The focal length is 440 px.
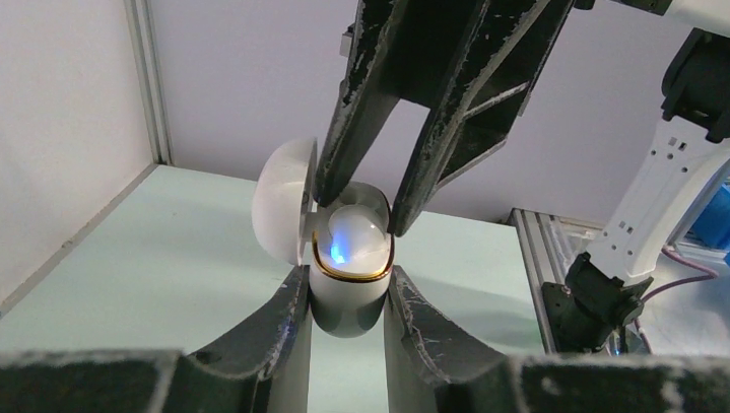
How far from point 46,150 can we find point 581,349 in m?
0.787

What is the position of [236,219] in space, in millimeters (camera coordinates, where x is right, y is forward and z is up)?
(-222, 746, -23)

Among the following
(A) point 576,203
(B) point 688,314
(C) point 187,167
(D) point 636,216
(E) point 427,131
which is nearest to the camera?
(E) point 427,131

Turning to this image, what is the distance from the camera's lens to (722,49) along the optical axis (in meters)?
0.386

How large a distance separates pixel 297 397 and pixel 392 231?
49 mm

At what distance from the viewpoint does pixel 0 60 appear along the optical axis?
51.1 centimetres

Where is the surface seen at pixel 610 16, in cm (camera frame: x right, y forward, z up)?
(37.4, 67.6, 28.9)

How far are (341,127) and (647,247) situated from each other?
1.601 ft

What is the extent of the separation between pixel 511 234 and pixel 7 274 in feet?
2.579

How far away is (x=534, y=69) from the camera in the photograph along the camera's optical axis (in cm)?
15.8

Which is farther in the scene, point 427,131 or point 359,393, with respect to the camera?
point 359,393

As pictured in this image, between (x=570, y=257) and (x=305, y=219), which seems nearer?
(x=305, y=219)

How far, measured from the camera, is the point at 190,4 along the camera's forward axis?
73.6cm

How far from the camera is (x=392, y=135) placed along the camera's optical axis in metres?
0.825

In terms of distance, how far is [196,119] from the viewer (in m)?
0.852

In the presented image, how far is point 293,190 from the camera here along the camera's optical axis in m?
0.115

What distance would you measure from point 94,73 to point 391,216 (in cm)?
73.1

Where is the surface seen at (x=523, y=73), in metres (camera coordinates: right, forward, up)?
(0.056, 0.157, 0.047)

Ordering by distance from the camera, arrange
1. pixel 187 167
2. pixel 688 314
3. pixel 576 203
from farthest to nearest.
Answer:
pixel 187 167 → pixel 576 203 → pixel 688 314

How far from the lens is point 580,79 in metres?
0.732

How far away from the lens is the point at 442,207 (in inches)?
35.46

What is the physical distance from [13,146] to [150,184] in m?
0.262

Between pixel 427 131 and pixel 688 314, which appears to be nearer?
pixel 427 131
